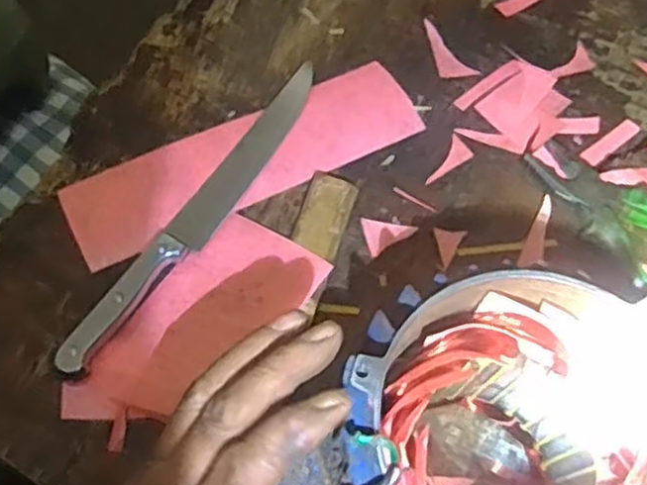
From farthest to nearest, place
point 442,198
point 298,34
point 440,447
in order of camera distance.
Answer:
1. point 298,34
2. point 442,198
3. point 440,447

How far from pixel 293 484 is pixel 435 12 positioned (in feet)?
1.414

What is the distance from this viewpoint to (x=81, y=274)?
1.510 ft

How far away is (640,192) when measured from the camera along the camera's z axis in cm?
51.5

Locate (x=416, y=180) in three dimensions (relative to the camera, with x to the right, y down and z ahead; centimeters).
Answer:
(6.7, -4.5, 52.0)

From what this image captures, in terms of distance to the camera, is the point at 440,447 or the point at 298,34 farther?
the point at 298,34

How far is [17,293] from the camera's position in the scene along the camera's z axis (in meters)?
0.449

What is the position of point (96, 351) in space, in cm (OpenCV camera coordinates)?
(-14.8, 7.1, 43.5)

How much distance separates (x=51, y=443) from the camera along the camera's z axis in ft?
1.345

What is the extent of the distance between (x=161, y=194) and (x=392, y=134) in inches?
7.09

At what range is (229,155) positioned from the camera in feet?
1.669

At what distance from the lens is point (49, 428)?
41.3 centimetres

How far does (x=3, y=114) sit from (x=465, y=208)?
0.508m

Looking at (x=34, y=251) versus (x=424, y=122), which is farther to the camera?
(x=424, y=122)

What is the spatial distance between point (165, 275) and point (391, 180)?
0.180m

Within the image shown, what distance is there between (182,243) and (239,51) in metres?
0.180

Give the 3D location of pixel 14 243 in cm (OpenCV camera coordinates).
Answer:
(-21.6, 0.1, 46.4)

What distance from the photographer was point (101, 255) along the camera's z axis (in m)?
0.466

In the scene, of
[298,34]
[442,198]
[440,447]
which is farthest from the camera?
[298,34]

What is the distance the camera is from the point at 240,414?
27.1 centimetres

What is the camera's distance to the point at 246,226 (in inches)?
19.27

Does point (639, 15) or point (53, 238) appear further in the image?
point (639, 15)

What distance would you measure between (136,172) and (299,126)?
5.01 inches
